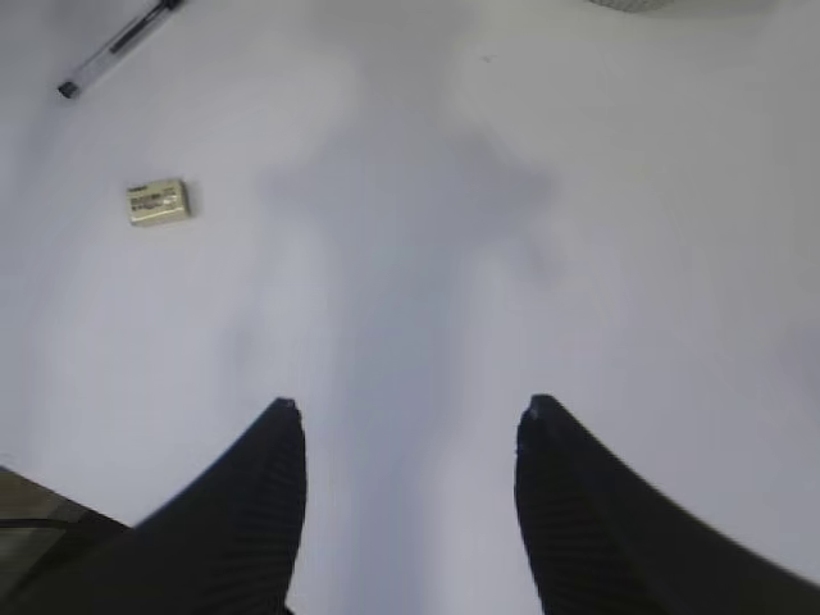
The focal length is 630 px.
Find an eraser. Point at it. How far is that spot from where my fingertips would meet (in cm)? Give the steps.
Where the fingertips would meet: at (406, 415), depth ≈ 12.1 cm
Eraser: at (159, 200), depth ≈ 36.9 cm
Forward = object depth − fingertip depth = 36.9 − 12.1 = 24.8 cm
Right of the fingertips ≈ -14.6 cm
Down from the fingertips ≈ -7.4 cm
Distance = √(forward² + right² + down²) = √(24.8² + (-14.6)² + (-7.4)²) = 29.7 cm
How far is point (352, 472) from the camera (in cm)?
35.7
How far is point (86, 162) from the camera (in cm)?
38.6
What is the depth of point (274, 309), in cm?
37.0
